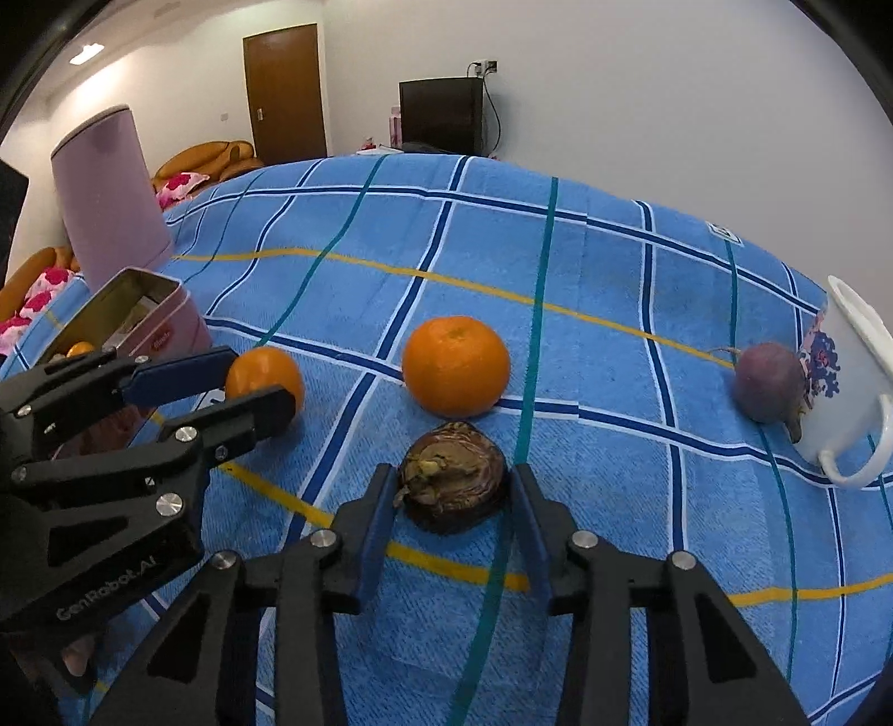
Planning a pinch grasp on the wrinkled brown fruit at (x=454, y=482): how wide is it? Tell me briefly.
About 37 mm, judging by the image.
How far do you reckon the orange at (x=457, y=364) is from the wrinkled brown fruit at (x=454, y=482)? Tell me briefly.
~46 mm
Say the depth of the orange at (x=457, y=364). Answer in a sentence.
The camera is 133 mm from the orange at (x=457, y=364).
